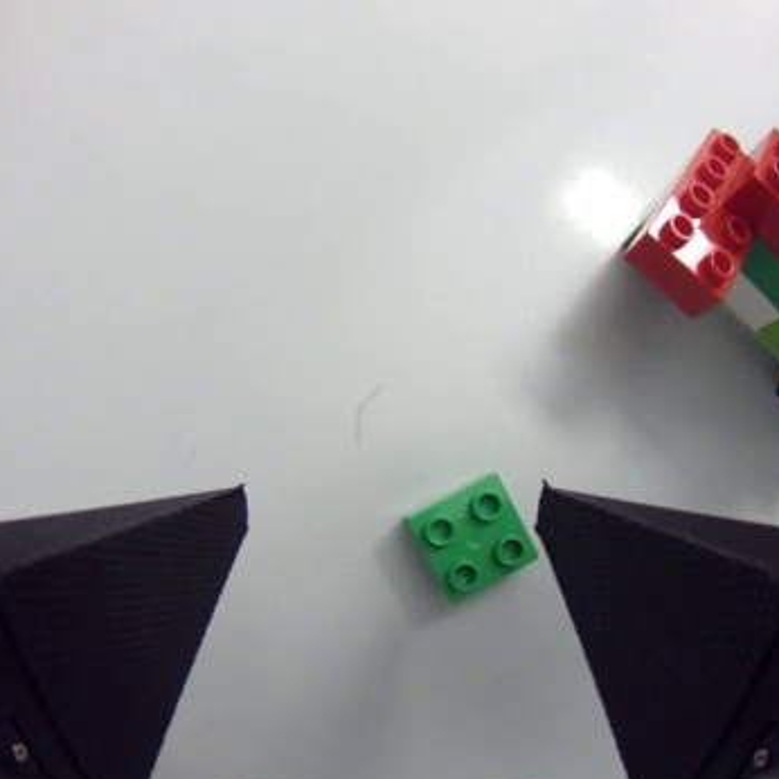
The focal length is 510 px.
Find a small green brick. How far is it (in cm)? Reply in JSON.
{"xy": [469, 532], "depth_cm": 14.9}
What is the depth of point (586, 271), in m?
0.187
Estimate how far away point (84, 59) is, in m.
0.225
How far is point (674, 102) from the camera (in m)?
0.208
